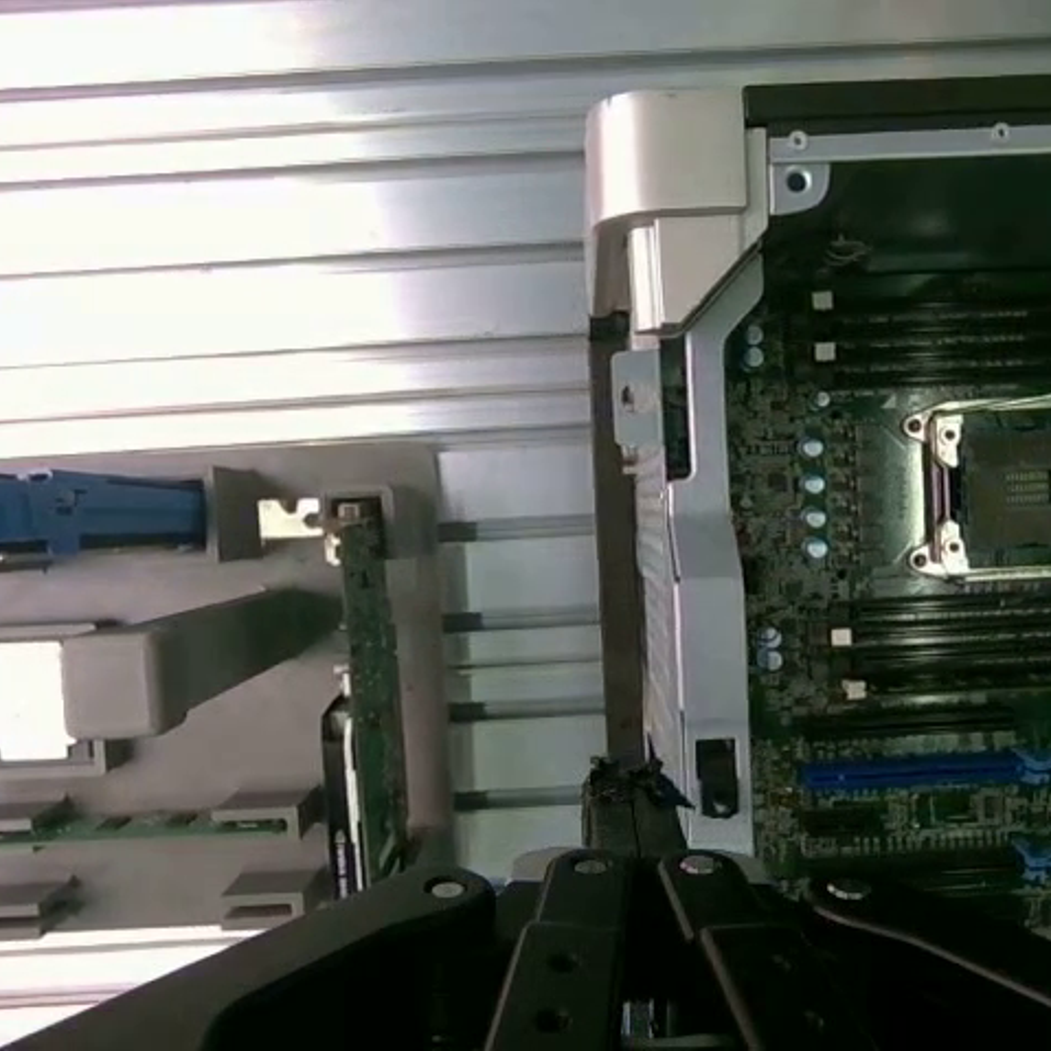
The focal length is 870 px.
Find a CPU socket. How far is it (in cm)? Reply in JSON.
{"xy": [1021, 475], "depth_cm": 35.7}
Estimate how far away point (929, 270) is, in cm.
35.1
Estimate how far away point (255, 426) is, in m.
0.378
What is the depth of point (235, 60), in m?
0.372
